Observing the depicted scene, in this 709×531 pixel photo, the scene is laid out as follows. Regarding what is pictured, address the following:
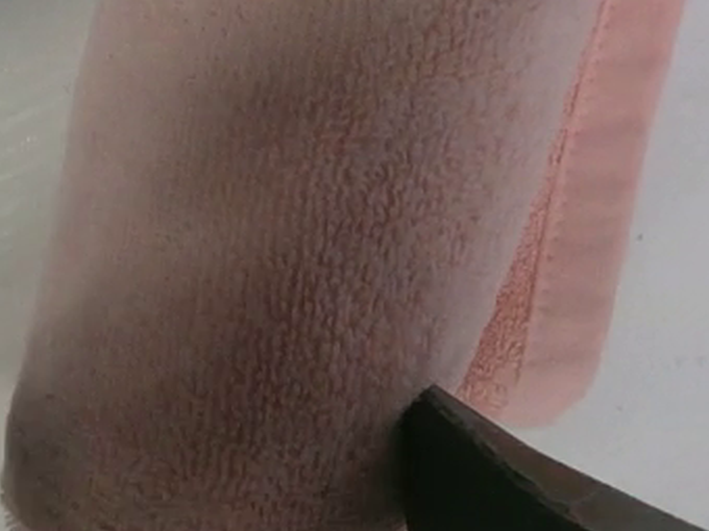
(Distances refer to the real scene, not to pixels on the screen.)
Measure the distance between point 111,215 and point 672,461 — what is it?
0.544 feet

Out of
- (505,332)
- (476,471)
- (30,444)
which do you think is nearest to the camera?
(476,471)

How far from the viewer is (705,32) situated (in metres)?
0.212

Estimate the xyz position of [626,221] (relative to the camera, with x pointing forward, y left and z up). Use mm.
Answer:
(210, -58, 9)

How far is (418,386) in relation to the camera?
0.137m

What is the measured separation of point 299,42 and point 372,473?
0.063 metres

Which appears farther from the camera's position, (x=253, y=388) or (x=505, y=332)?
(x=505, y=332)

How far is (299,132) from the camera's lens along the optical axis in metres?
0.124

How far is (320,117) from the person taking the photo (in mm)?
124

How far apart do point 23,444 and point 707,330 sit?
0.547ft

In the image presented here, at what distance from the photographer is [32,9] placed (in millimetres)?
160

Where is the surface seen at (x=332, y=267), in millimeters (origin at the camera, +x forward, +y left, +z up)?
(127, 4, 0)

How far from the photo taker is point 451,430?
0.122 m

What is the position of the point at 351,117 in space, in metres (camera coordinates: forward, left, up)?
(0.125, 0.001, 0.020)

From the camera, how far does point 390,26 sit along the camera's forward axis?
0.124 metres

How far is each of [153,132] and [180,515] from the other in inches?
2.20

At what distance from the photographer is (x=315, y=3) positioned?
0.405 feet

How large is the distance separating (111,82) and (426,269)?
5.4cm

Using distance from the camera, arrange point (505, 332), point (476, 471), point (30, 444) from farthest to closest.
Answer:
point (505, 332)
point (30, 444)
point (476, 471)

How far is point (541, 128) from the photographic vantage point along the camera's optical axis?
139 mm

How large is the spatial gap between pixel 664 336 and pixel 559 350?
0.104 feet

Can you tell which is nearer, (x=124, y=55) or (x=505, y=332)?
(x=124, y=55)
